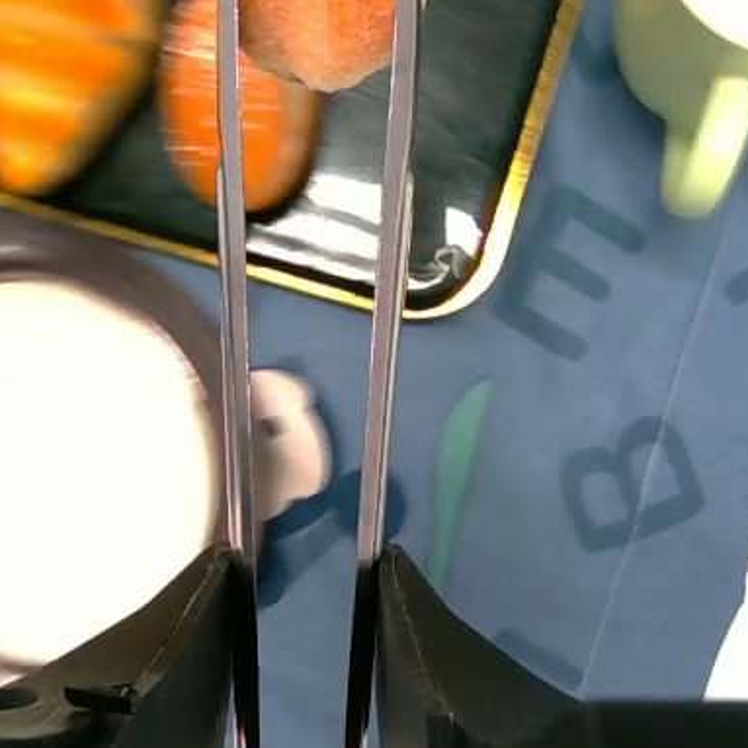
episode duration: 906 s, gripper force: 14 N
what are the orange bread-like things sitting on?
they're sitting on a black tray with a gold rim.

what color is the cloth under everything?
blue, with darker blue letters

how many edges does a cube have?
12 edges

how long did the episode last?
the episode lasted 906 s.

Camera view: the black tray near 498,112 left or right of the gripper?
Right.

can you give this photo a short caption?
gripper reaching over a tabletop with food

